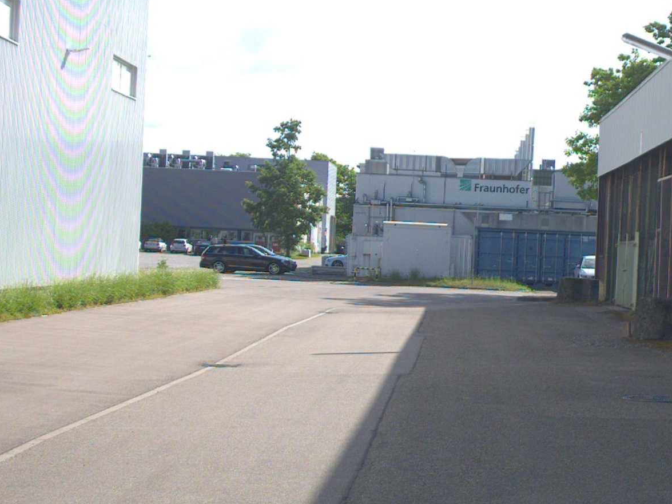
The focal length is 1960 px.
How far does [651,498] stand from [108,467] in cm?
383

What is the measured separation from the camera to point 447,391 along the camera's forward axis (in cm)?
2064

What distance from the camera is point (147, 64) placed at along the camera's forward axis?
60.1 m

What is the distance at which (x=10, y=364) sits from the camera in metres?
23.3

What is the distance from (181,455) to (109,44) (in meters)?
39.2

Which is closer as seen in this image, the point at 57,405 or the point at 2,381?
the point at 57,405

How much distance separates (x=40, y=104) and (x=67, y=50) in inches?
120

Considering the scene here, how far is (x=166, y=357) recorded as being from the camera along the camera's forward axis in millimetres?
26515

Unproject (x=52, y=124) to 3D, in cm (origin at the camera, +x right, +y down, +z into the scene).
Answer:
(-665, -298, 4638)

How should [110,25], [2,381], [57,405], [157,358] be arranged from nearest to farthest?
[57,405] < [2,381] < [157,358] < [110,25]

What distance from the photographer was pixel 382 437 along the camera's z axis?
15.8 meters

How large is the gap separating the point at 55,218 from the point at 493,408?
96.5 ft

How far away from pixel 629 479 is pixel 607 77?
59.1 m

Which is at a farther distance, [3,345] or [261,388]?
[3,345]

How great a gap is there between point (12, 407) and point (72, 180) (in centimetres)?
3122

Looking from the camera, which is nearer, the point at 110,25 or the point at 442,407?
the point at 442,407

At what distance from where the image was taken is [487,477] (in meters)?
13.2

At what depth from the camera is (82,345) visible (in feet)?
92.0

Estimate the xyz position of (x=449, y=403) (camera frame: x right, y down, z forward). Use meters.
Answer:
(1.10, 1.46, 19.02)

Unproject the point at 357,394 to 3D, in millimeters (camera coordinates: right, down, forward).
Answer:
(217, 1467, 20319)

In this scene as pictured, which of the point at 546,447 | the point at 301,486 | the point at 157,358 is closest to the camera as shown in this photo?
the point at 301,486

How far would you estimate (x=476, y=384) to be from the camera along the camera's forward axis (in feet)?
72.3

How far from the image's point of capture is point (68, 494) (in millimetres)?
12175
